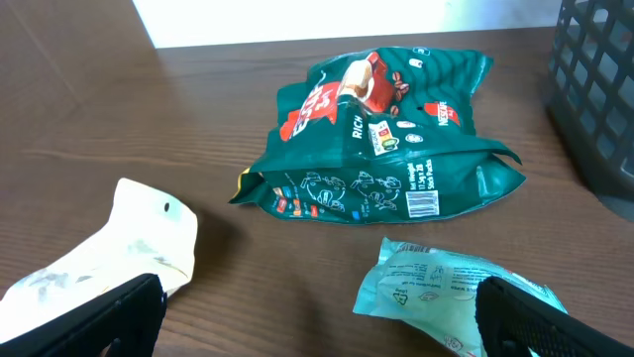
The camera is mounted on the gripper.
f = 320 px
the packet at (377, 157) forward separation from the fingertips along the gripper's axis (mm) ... 144
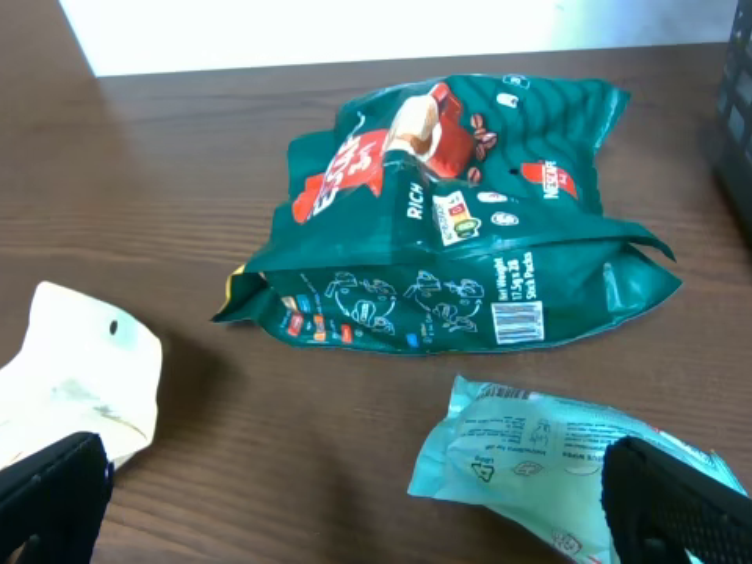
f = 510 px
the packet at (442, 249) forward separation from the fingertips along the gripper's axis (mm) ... 144
